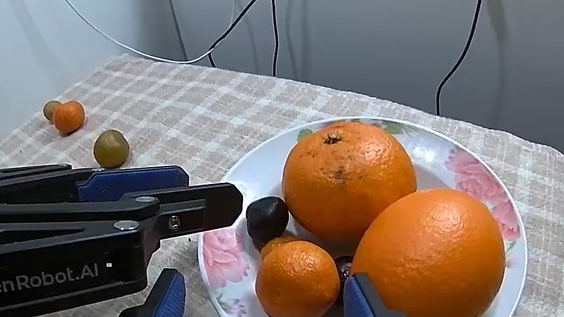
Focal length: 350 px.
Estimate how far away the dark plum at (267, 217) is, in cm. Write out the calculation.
Actual size ≈ 2.5 cm
Endpoints: (247, 231), (286, 206)
Size in pixels = √((286 − 247)² + (231 − 206)²) = 46 px
Depth = focal length × actual size / size in pixels = 350 × 2.5 / 46 = 19.0 cm
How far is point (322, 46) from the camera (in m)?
0.46
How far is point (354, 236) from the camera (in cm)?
16.7
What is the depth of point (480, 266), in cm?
10.7
